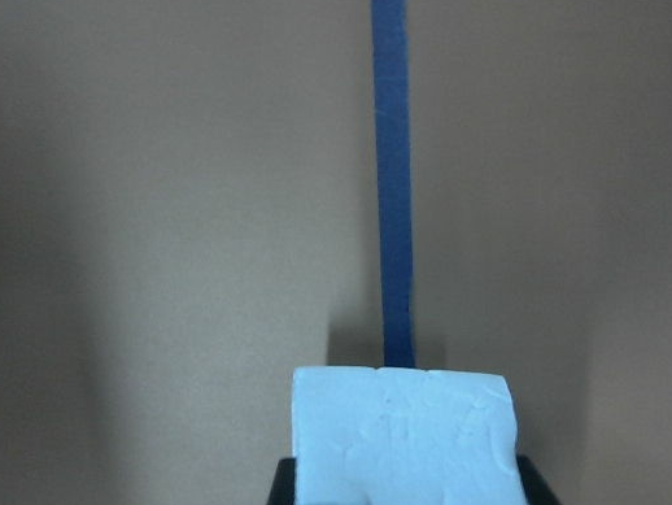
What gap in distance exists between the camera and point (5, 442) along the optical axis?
218 mm

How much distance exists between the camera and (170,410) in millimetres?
208

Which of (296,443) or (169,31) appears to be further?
(169,31)

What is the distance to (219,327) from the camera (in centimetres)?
19.9

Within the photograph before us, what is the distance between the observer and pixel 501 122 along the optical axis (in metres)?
0.17

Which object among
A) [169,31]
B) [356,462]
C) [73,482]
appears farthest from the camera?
[73,482]

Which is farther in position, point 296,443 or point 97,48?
point 97,48

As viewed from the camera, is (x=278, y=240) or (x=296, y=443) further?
(x=278, y=240)

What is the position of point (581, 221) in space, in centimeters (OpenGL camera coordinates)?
(7.3, 0.9, -17.8)

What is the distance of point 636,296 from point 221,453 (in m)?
0.15

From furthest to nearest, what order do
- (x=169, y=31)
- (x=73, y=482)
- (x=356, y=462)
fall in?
(x=73, y=482), (x=169, y=31), (x=356, y=462)

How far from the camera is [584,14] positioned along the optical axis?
0.17 m

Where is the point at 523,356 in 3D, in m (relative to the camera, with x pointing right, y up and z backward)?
(0.059, -0.033, -0.189)

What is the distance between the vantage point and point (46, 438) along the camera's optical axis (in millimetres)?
216

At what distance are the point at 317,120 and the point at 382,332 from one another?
6.9 centimetres

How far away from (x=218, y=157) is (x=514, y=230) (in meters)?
0.09

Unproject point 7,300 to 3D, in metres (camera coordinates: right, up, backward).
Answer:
(-0.110, -0.016, -0.206)

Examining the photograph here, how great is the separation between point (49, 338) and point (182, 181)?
0.07 meters

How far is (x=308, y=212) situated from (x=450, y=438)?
0.08 m

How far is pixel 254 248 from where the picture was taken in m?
0.19

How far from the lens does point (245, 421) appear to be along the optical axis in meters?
0.20

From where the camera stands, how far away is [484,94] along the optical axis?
174mm

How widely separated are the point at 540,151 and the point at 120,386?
157mm
